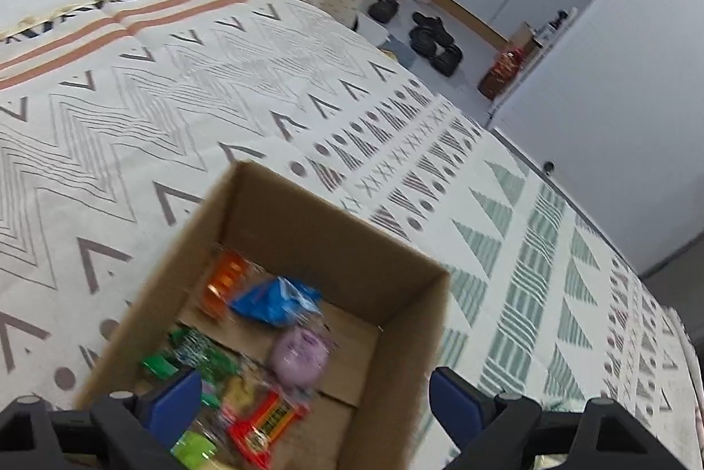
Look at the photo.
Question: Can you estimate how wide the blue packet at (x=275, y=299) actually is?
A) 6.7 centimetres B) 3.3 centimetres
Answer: B

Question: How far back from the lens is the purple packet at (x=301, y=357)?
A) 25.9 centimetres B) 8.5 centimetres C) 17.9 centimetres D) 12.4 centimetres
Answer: A

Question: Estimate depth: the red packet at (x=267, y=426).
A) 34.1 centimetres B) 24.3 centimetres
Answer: B

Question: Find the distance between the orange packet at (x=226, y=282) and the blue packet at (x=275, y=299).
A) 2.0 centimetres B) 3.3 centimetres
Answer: B

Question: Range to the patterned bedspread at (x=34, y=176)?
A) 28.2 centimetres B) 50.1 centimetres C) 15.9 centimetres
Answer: A

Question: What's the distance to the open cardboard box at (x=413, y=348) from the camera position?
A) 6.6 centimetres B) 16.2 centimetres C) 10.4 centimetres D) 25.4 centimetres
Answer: D

